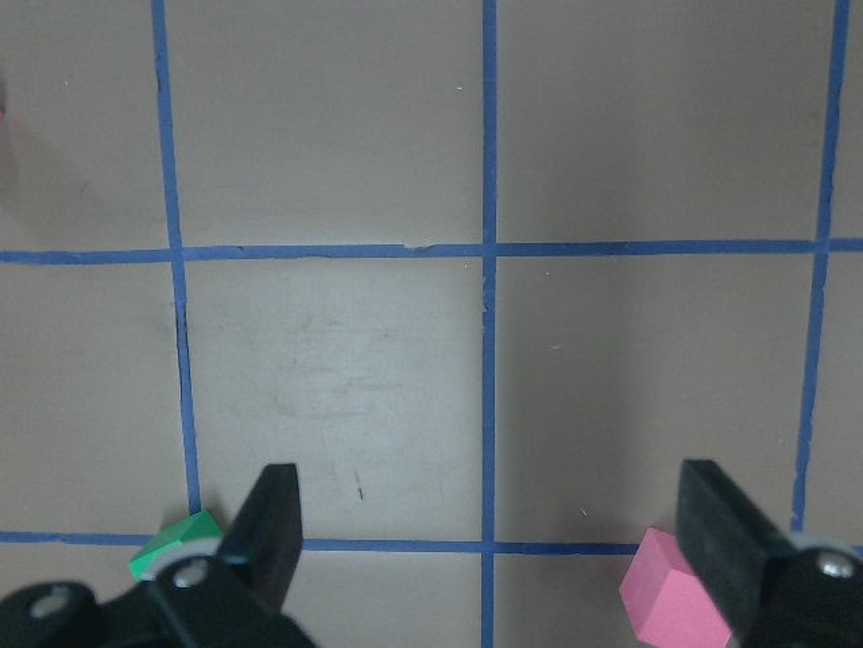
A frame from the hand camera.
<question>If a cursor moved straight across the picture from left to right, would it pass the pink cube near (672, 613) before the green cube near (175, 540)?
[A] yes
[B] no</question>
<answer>B</answer>
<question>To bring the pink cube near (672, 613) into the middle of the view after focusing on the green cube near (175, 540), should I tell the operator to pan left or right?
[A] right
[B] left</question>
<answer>A</answer>
